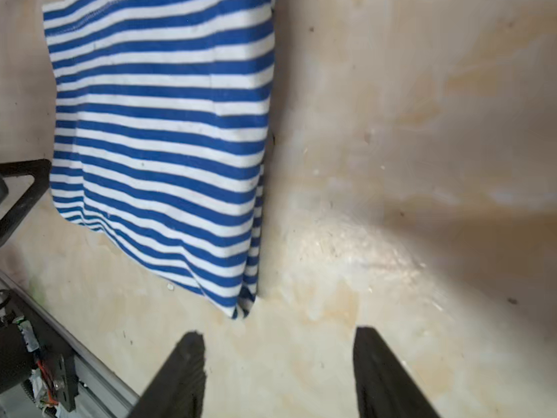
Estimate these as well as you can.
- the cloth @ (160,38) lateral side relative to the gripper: Left.
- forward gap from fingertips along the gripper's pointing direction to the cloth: 9.3 centimeters.
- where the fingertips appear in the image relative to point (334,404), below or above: Above.
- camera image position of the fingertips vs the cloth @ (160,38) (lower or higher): Lower.
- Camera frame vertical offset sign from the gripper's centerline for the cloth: Up.
